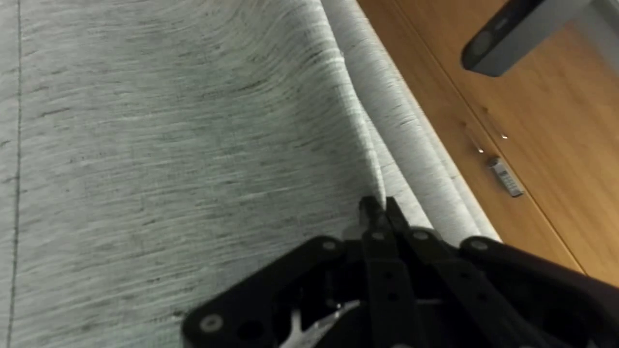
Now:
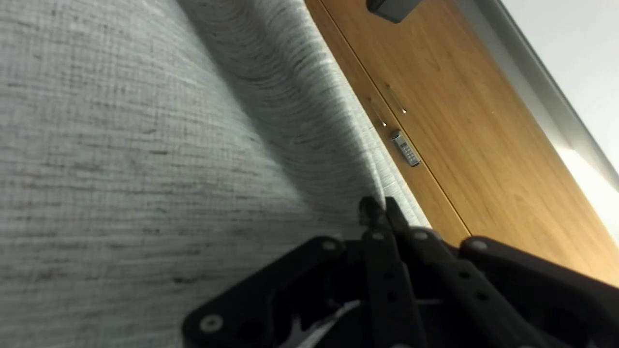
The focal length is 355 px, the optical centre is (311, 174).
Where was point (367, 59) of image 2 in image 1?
[462, 82]
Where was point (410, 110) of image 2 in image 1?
[512, 135]
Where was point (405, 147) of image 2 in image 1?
[505, 175]
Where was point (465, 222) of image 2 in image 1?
[580, 262]
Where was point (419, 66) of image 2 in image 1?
[523, 87]
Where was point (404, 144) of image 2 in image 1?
[504, 172]
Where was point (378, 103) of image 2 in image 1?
[475, 127]
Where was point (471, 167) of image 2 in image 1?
[589, 201]
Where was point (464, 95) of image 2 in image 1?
[580, 119]
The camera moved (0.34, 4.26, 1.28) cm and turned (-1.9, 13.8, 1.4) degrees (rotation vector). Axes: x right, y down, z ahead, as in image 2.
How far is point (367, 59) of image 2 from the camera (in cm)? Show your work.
In image 1: (462, 82)
Lens distortion: small
Without the rotation = (462, 82) rotated by (1.9, -13.8, -1.4) degrees = (367, 73)
Shift in y = 73 − 59 = 14 px
Pixels from centre = 73 − 174 = -101 px
Depth = (focal length × move down − pixels from centre × move ahead) ÷ shift = (355 × 4.26 − (-101) × 1.28) ÷ 14 = (1512.3 − (-129.28)) ÷ 14 = 1641.58 ÷ 14 = 117.3 cm
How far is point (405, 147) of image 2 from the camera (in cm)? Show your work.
In image 1: (505, 175)
Lens distortion: small
Without the rotation = (505, 175) rotated by (1.9, -13.8, -1.4) degrees = (405, 160)
Shift in y = 160 − 147 = 13 px
Pixels from centre = 160 − 174 = -14 px
Depth = (focal length × move down − pixels from centre × move ahead) ÷ shift = (355 × 4.26 − (-14) × 1.28) ÷ 13 = (1512.3 − (-17.92)) ÷ 13 = 1530.22 ÷ 13 = 117.7 cm
